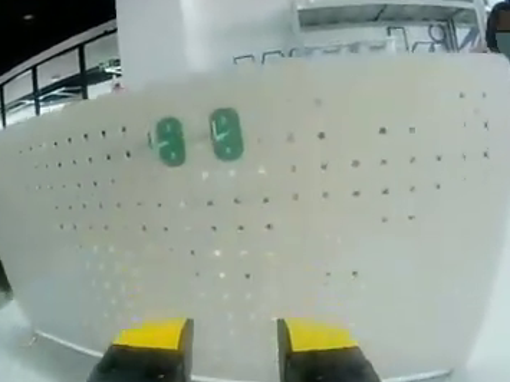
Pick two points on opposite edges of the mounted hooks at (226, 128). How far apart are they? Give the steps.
Physical size ~ 4.4 cm
Edges: (226, 108), (226, 160)
Size in the image = 160 - 108 = 52 px
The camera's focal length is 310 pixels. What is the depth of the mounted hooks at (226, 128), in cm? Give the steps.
Distance = focal length * physical size / size in the image = 310 * 4.4 / 52 = 26.2 cm
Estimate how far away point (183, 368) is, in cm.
7.2
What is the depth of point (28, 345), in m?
0.401
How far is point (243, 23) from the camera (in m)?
2.556
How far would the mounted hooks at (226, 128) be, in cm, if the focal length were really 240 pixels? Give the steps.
Distance = focal length * physical size / size in the image = 240 * 4.4 / 52 = 20.3 cm
